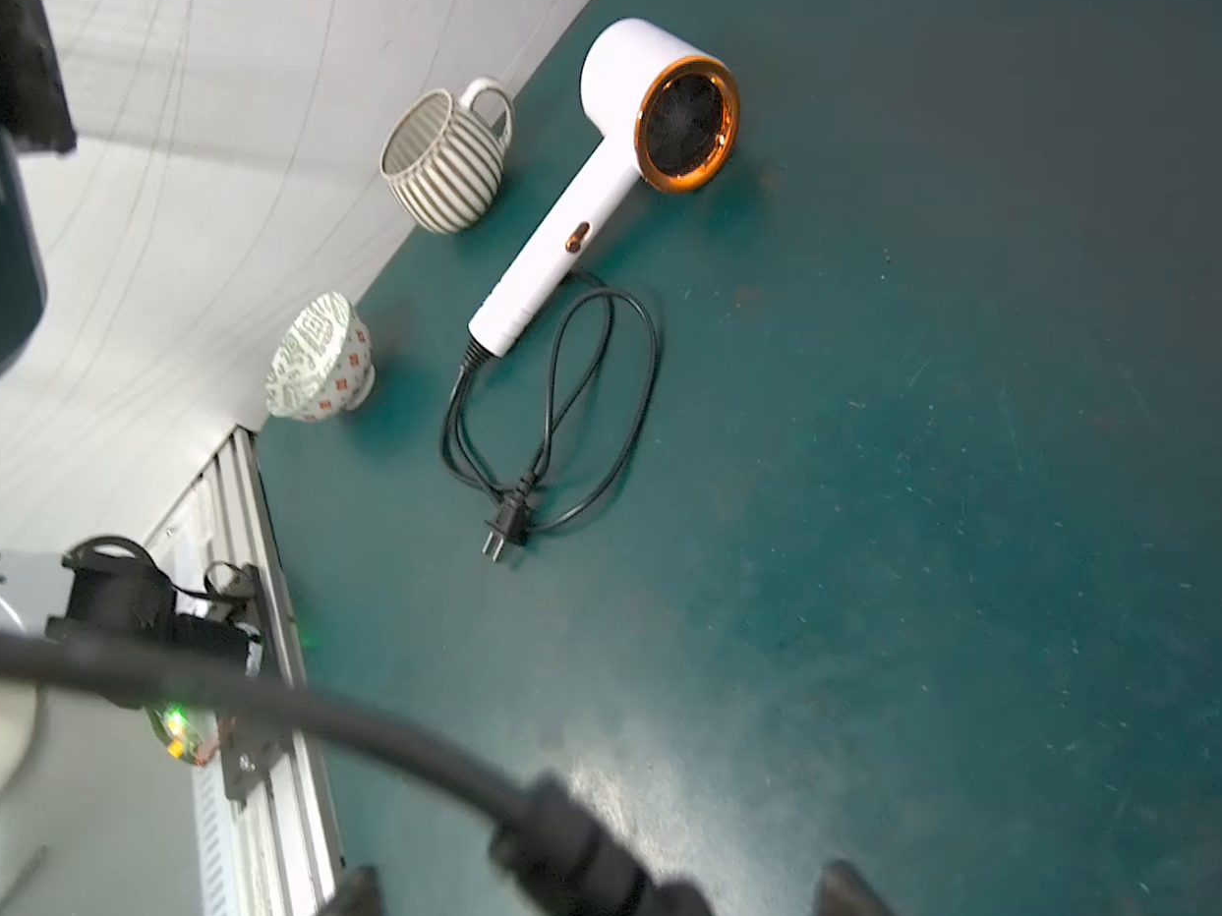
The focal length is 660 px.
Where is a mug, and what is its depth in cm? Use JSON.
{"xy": [439, 164], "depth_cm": 57.6}
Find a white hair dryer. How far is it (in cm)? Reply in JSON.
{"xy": [656, 90], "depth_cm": 42.3}
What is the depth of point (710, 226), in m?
0.456
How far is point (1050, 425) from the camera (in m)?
0.289
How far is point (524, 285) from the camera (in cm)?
50.6
